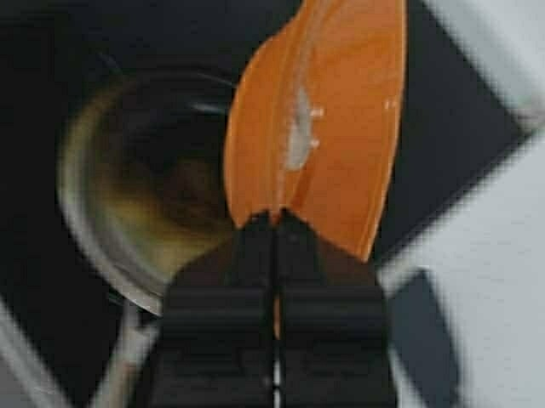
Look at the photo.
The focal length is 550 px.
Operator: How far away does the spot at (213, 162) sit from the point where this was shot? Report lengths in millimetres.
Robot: About 397 mm.
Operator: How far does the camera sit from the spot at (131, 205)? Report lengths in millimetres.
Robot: About 365 mm.
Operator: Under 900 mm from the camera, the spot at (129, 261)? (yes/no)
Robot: Yes.
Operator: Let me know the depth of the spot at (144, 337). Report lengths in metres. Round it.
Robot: About 0.34 m.
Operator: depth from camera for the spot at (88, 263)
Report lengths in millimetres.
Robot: About 342 mm.
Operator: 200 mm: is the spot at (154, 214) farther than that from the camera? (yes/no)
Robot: Yes.
